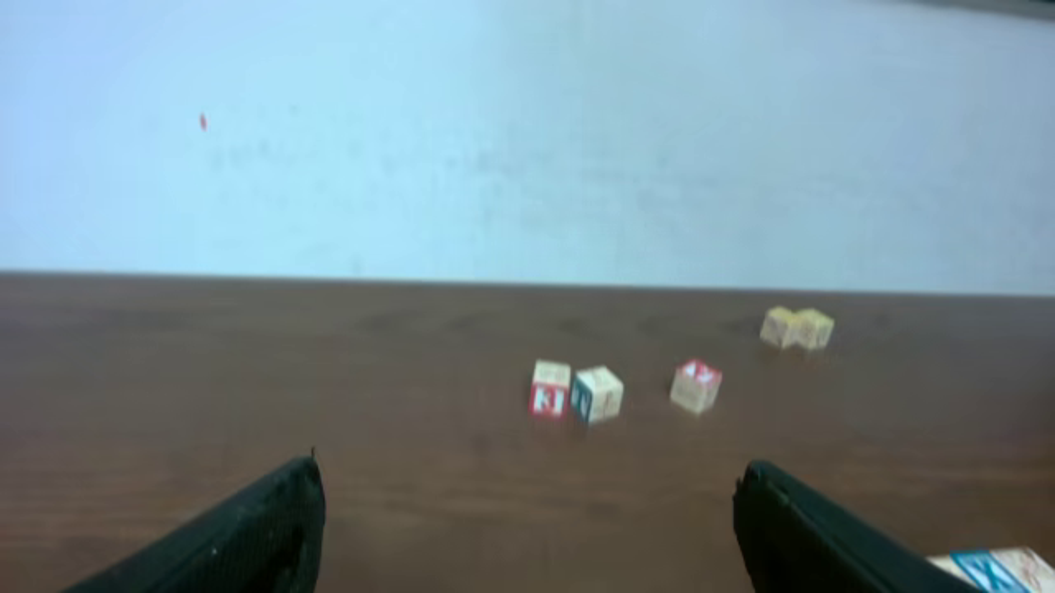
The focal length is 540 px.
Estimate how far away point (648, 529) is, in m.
0.343
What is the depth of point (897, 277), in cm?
73.6
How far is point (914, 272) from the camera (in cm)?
73.6
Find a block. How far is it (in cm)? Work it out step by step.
Position in the image: (599, 386)
Endpoints: (596, 368), (596, 420)
Size in pixels = 420 - 368 = 52 px
Physical size: about 4.2 cm
Depth = focal length * physical size / size in pixels = 540 * 4.2 / 52 = 43.6 cm
